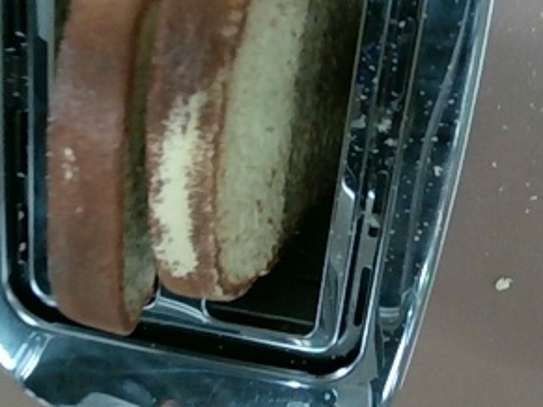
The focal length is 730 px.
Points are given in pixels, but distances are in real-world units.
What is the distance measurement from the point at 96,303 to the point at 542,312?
0.30 meters

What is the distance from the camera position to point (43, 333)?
248 mm

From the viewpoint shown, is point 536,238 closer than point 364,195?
No

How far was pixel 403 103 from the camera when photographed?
0.20m

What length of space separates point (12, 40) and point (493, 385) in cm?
34.7

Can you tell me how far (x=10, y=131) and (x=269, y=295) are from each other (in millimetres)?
96

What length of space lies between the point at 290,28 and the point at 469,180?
8.92 inches

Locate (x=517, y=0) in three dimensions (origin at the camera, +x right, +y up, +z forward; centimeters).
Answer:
(12.3, 10.1, 34.9)

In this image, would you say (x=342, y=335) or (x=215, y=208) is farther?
(x=342, y=335)

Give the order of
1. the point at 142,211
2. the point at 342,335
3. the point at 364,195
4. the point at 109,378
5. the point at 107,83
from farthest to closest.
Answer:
the point at 109,378 > the point at 342,335 > the point at 364,195 > the point at 142,211 > the point at 107,83

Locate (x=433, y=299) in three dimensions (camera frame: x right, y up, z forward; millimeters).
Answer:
(95, -56, 424)

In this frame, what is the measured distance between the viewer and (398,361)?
9.25 inches

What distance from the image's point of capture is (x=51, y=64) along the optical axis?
0.702 ft

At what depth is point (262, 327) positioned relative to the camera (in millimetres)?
236

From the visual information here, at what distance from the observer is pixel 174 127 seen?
16.0 cm

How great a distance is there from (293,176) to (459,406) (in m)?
0.28

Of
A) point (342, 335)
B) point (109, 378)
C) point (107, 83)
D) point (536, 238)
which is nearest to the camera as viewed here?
point (107, 83)

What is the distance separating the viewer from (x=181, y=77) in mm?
156

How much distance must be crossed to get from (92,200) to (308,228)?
9.3cm

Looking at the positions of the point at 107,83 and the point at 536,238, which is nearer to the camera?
the point at 107,83

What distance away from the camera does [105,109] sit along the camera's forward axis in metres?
0.17

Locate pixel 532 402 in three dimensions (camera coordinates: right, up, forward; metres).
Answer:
(0.158, -0.120, 0.438)

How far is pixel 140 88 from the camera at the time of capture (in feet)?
0.56
